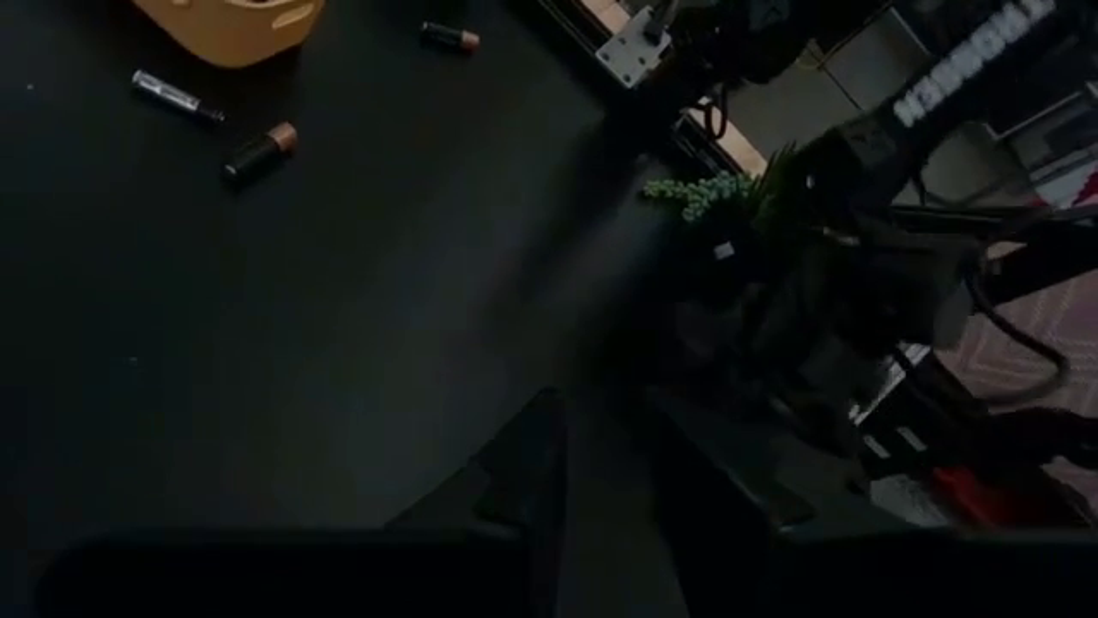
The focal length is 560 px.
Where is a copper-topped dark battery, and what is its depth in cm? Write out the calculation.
Position in the image: (268, 148)
Edge pixels: (223, 176), (296, 134)
Size in pixels = sqrt((296 - 223)**2 + (176 - 134)**2) = 84 px
Physical size ~ 4.9 cm
Distance = focal length * physical size / size in pixels = 560 * 4.9 / 84 = 32.7 cm
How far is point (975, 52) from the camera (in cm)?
34.9
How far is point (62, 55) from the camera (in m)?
0.29
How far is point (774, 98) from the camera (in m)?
3.04
